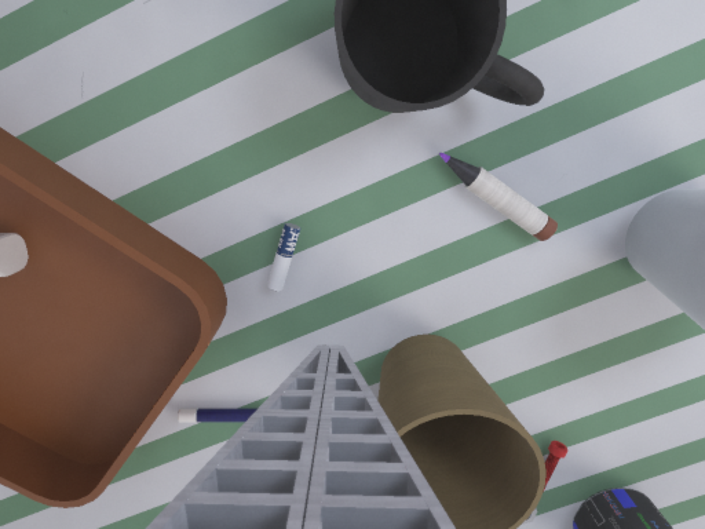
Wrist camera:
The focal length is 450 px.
The range from the camera to the bolt at (x=552, y=458) is 336 mm.
The Euclidean distance from the mug at (x=428, y=53) to the battery at (x=284, y=256) measures 147 mm.
By my estimate, the battery at (x=284, y=256) is 283 mm from the camera.
The cup at (x=460, y=448) and the marker at (x=503, y=199) are 160 mm apart.
The range from the camera to the cup at (x=460, y=448) is 288 mm.
From the viewpoint of this photo, the mug at (x=428, y=53) is 253 mm away.
The camera sees the spot at pixel (x=4, y=349) at a depth of 309 mm.
The actual distance between the spot at pixel (x=623, y=124) and the bolt at (x=552, y=458) is close to 239 mm.
